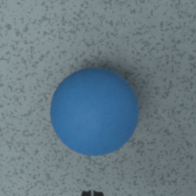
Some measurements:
how far away is the spot at pixel <141, 88> from the camera in this shot
Report lengths in inches. Answer in a sentence.
The depth is 9.6 in.
How far off is the spot at pixel <38, 125> from the ball at pixel <94, 111>? Report lengths in inches. Tell me briefly.
Just about 2.4 in.
i need the depth for the ball at pixel <94, 111>
Report lengths in inches. Tell me briefly.
Depth: 7.7 in.
How far off is the spot at pixel <128, 138> from whoever took this picture? Report lengths in inches. Answer in a sentence.
Its depth is about 8.3 in.
Checking: how far is the spot at pixel <58, 109> from the spot at pixel <128, 138>? Report lengths in inches. Tell me briefly.
Roughly 1.6 in in a straight line.
Find the distance between the spot at pixel <58, 109> and the camera. Report lengths in inches. Tell me briefly.
Depth: 8.0 in.
In this picture, how far from the camera is the spot at pixel <159, 10>? Report lengths in inches. Tell me briefly.
Estimated at 9.0 in.
